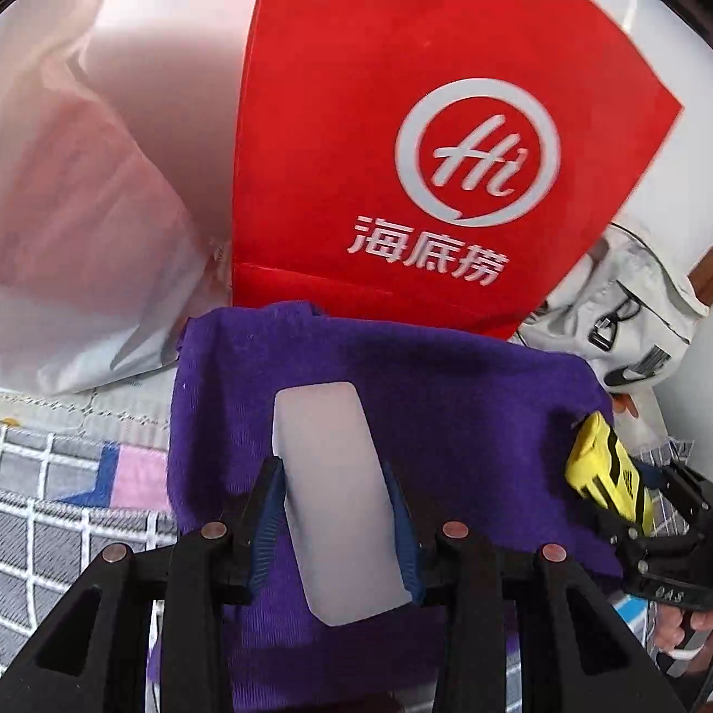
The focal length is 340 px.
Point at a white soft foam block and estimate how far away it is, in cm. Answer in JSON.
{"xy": [339, 513], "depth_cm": 9.6}
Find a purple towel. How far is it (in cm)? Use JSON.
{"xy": [476, 417], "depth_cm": 23.4}
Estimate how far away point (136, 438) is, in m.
0.171
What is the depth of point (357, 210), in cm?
15.3
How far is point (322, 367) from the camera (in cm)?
21.1
